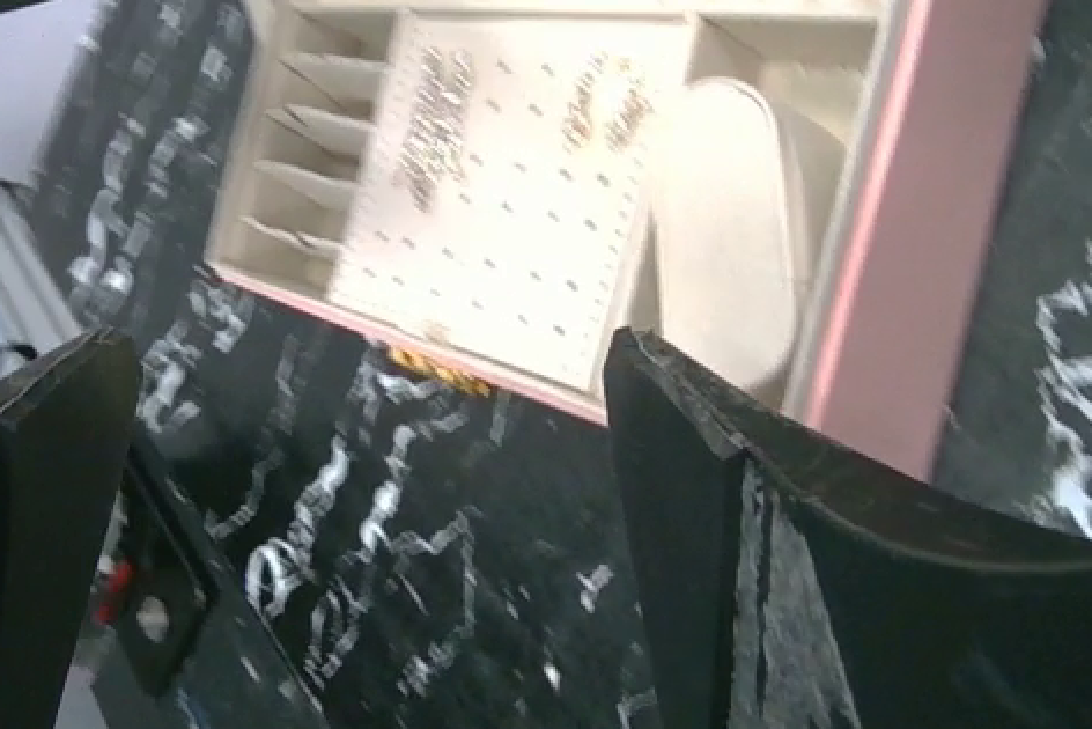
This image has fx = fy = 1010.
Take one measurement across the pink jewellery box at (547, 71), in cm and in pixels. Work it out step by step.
True size ≈ 24.4 cm
Edges: (253, 71), (1028, 71)
Size in the image = 1028 - 253 = 775 px
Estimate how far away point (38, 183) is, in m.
0.684
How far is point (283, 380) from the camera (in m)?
0.460
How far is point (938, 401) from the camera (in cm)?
25.9
